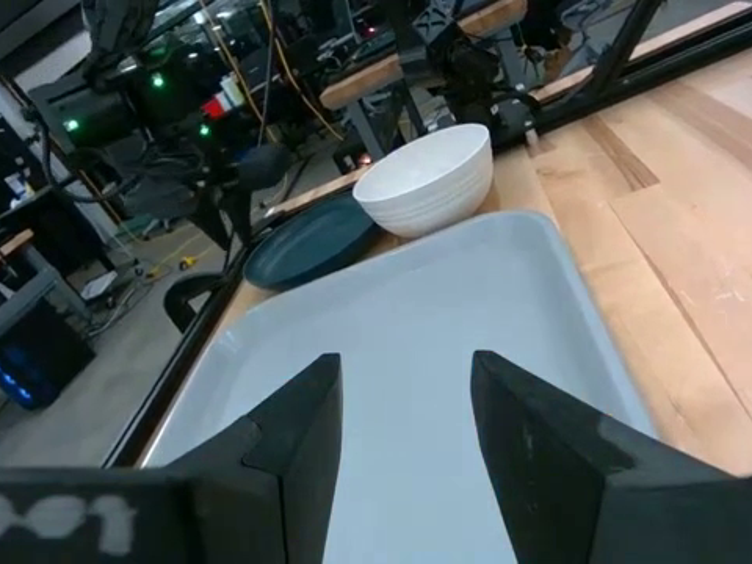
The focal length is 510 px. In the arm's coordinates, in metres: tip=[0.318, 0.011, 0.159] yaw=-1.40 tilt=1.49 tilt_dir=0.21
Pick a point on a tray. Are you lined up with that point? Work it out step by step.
Tray: pixel (478, 289)
Where the gripper would land if lowered straight down: below the picture
Gap right in the picture ≈ 0.023 m
Gap up in the picture ≈ 0.290 m
Picture right, in the arm's axes = (cos(yaw), sin(yaw)) = (cos(-1.40), sin(-1.40)) = (0.170, -0.985)
Picture up, in the arm's axes = (-sin(yaw), cos(yaw)) = (0.985, 0.170)
Move = gap right × picture right + gap up × picture up = 0.023 × (0.170, -0.985) + 0.290 × (0.985, 0.170) = (0.290, 0.027) m
Goal = tip + move = (0.318, 0.011) + (0.290, 0.027) = (0.608, 0.038) m
Length of the move = √(0.290² + 0.027²) = 0.291 m
Lined up (within 0.02 m)? 0.291 ≥ 0.02, so no
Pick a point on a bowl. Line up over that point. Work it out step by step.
Bowl: pixel (419, 193)
Where the gripper would land if lowered straight down: below the picture
Gap right in the picture ≈ 0.008 m
Gap up in the picture ≈ 0.375 m
Picture right, in the arm's axes = (cos(yaw), sin(yaw)) = (cos(-1.40), sin(-1.40)) = (0.170, -0.985)
Picture up, in the arm's axes = (-sin(yaw), cos(yaw)) = (0.985, 0.170)
Move = gap right × picture right + gap up × picture up = 0.008 × (0.170, -0.985) + 0.375 × (0.985, 0.170) = (0.371, 0.056) m
Goal = tip + move = (0.318, 0.011) + (0.371, 0.056) = (0.689, 0.067) m
Length of the move = √(0.371² + 0.056²) = 0.375 m
Lined up already (within 0.02 m)? 0.375 ≥ 0.02, so no
